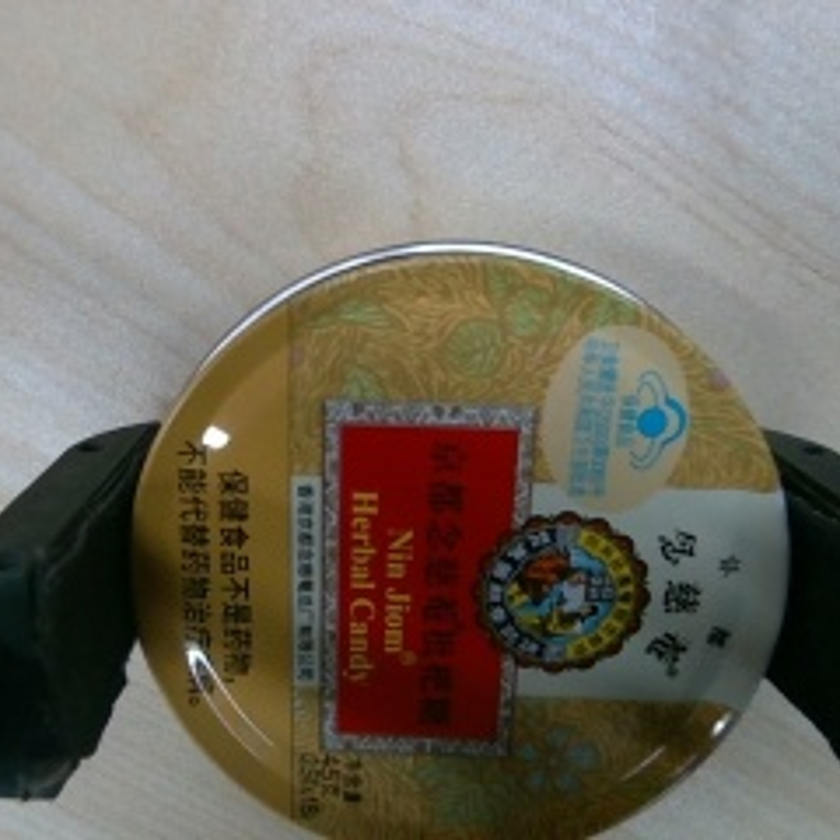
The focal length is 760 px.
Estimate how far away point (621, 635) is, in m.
0.07
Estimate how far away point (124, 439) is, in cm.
9.0
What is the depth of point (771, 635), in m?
0.07
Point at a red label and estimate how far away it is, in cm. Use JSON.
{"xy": [428, 477], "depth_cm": 6.8}
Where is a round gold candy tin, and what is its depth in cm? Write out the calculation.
Pixel: (460, 533)
Edges: (138, 540), (785, 540)
Apparent size = 785 - 138 = 647 px
Real size ≈ 6.1 cm
Distance = focal length × real size / apparent size = 760 × 6.1 / 647 = 7.2 cm
